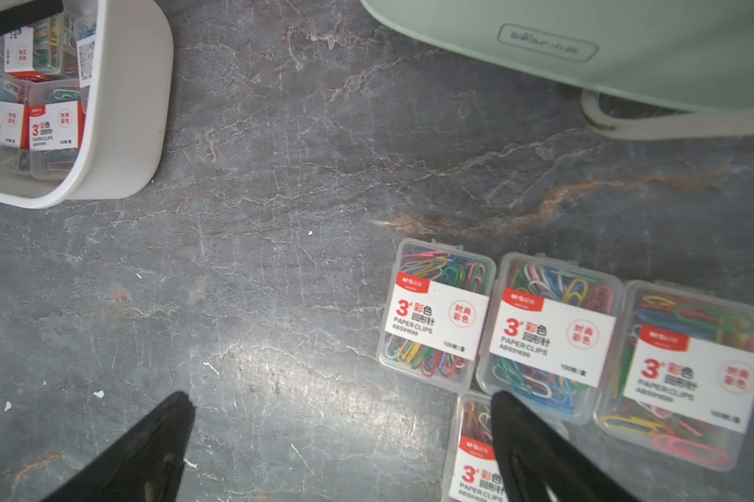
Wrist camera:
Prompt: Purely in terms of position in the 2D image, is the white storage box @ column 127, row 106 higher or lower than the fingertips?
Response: Higher.

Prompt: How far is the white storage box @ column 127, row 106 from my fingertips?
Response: 0.207 m.

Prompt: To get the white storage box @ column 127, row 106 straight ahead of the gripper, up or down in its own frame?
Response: Up.

